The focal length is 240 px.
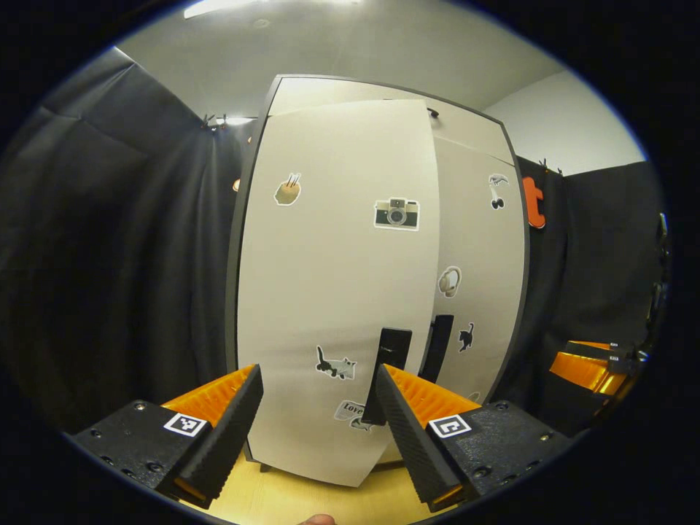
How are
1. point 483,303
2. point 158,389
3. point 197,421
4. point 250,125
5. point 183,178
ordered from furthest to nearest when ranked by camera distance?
point 250,125, point 183,178, point 158,389, point 483,303, point 197,421

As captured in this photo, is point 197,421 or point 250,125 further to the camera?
point 250,125

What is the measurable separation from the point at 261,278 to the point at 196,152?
876 mm

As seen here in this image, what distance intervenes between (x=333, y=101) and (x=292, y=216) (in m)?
0.29

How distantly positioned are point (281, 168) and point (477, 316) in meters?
0.41

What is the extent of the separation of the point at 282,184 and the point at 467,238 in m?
0.30

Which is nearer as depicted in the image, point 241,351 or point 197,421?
point 197,421

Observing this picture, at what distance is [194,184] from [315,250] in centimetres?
81.7

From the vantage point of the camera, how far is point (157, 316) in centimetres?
53.9

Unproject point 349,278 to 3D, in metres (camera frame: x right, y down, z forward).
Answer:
(0.000, 0.020, 0.250)

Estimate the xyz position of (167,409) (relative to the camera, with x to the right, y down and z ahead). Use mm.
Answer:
(-71, 69, 53)

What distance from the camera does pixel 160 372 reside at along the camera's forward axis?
48.8 centimetres

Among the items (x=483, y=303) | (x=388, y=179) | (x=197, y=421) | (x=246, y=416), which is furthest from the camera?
(x=483, y=303)

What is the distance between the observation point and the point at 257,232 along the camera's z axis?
274 mm

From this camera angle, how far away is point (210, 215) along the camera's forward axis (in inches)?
31.19

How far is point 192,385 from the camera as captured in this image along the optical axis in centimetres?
62.1

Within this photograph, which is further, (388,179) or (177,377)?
(177,377)

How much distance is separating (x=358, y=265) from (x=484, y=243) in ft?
0.84

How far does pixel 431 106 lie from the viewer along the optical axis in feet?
1.21

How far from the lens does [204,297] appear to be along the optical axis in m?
0.73

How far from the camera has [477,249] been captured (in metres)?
0.36

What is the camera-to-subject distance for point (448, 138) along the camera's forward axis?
371 millimetres

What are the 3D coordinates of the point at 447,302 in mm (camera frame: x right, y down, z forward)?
(159, 73, 350)
